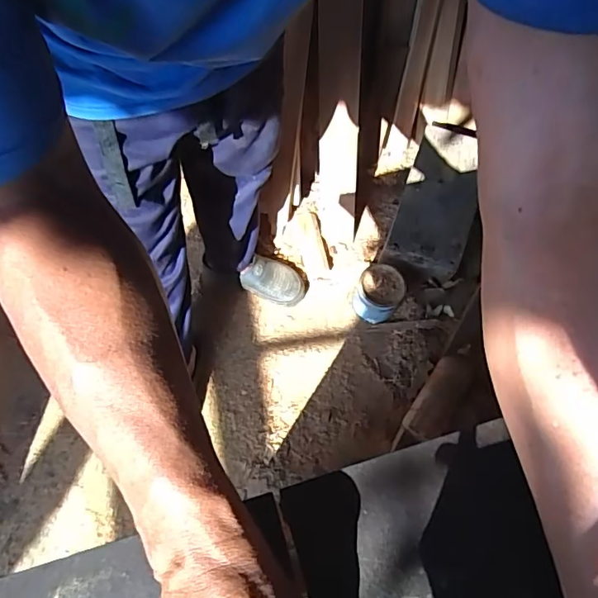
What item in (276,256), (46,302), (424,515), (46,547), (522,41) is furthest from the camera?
(276,256)

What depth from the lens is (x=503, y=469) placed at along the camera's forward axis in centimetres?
31.7

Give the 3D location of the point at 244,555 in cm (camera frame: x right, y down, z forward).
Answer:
(-2.7, 12.4, 23.6)

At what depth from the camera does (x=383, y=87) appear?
1317mm

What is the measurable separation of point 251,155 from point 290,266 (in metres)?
0.47

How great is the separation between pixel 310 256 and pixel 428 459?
1.05 metres

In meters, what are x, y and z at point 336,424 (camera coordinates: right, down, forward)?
(0.089, 0.297, 1.148)

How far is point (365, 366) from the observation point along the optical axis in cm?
121.9

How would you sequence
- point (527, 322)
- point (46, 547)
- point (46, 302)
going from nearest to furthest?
point (527, 322), point (46, 302), point (46, 547)

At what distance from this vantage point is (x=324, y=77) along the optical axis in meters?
1.04

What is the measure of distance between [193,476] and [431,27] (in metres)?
1.32

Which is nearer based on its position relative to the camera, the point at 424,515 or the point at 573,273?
the point at 573,273

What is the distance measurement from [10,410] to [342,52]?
3.607 ft

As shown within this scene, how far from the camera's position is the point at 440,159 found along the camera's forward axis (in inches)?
49.37

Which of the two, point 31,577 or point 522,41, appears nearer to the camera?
point 522,41

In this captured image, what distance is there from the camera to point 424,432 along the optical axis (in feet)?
3.41

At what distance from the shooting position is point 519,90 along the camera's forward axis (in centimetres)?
21.2

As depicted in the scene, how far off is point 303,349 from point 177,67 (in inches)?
31.40

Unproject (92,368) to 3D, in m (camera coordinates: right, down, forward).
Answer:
(-0.109, 0.037, 0.258)

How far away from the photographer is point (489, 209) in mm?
254

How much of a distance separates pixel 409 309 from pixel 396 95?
0.60 metres

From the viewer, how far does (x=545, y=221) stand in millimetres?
225

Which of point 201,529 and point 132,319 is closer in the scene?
point 201,529
